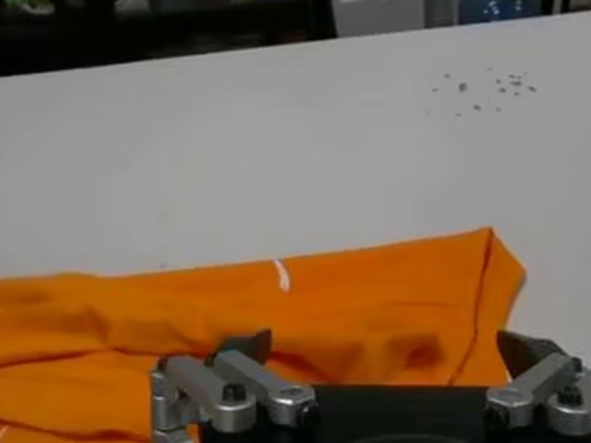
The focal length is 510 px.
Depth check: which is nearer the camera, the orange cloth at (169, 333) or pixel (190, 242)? The orange cloth at (169, 333) is nearer.
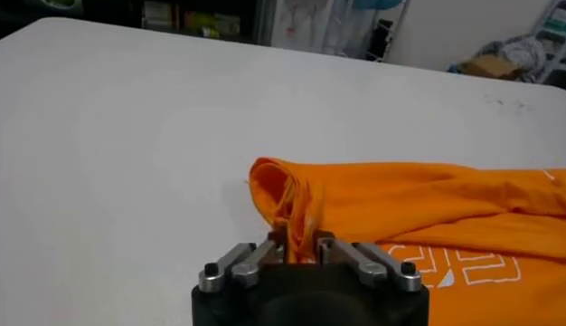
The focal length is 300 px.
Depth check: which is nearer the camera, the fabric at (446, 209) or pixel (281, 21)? The fabric at (446, 209) is nearer.
